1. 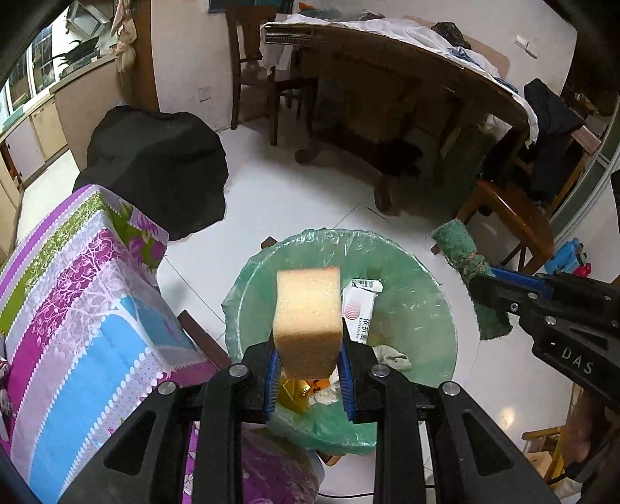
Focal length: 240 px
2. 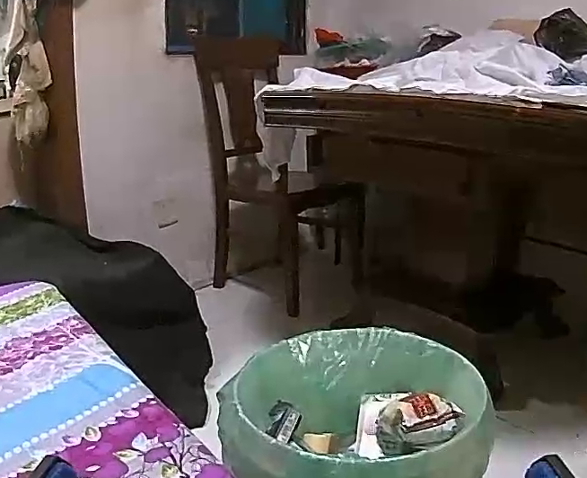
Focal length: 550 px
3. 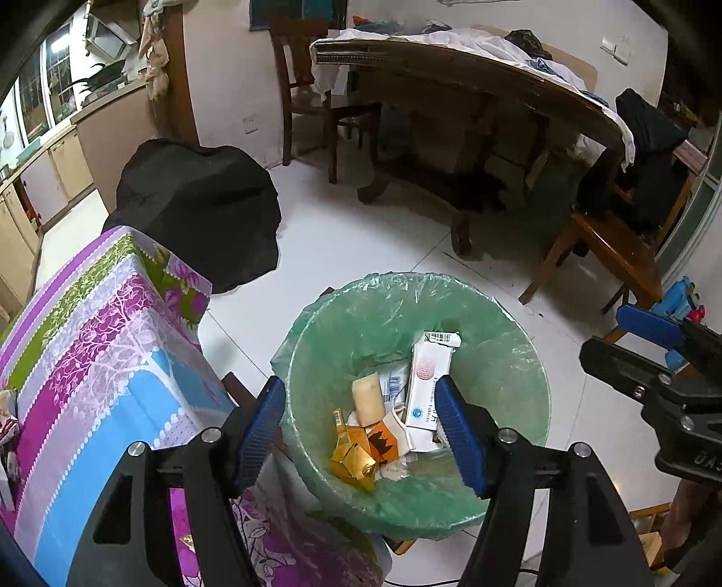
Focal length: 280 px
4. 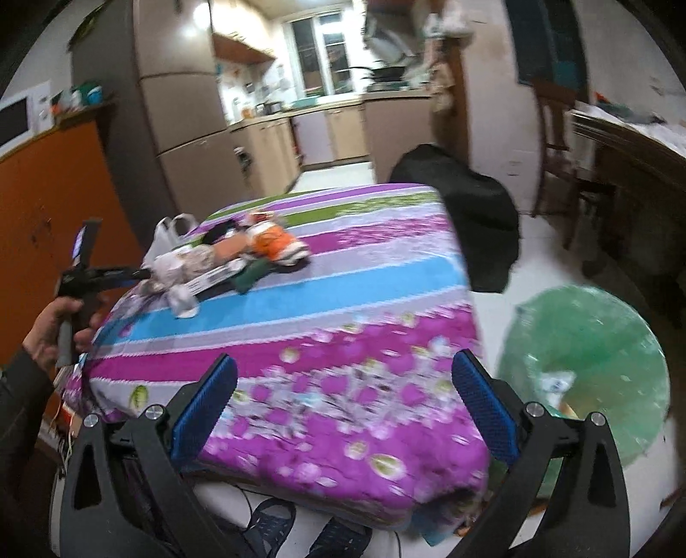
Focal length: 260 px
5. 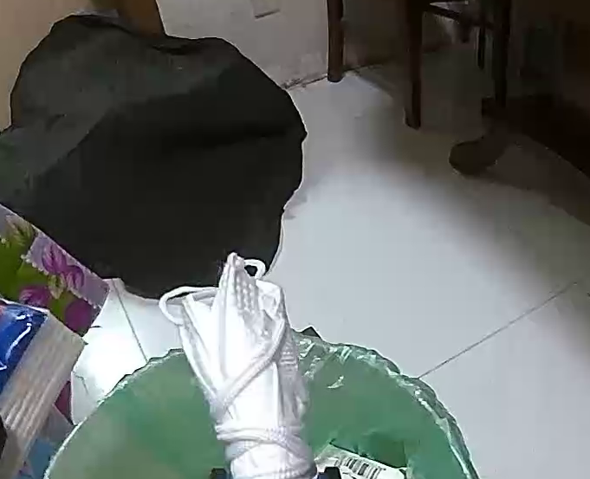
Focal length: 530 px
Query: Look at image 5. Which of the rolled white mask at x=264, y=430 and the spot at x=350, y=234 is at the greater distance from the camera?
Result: the spot at x=350, y=234
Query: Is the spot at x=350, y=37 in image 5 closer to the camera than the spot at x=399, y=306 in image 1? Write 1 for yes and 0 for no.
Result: 0
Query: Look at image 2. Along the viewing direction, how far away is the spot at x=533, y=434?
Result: roughly 114.3 cm
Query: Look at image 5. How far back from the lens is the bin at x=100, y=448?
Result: roughly 28.3 cm
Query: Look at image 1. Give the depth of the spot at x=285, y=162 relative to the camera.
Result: roughly 119.4 cm
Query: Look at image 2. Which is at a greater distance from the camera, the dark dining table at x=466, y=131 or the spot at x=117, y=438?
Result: the dark dining table at x=466, y=131
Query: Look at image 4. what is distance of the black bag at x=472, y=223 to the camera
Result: roughly 106.7 cm
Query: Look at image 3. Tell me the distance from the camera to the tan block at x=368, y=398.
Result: roughly 29.2 cm
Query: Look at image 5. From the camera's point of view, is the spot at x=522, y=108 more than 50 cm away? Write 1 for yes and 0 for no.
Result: 1
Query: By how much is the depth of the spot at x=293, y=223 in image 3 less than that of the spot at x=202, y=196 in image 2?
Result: 91.9 cm
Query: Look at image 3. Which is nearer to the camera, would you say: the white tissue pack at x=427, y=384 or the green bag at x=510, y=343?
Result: the green bag
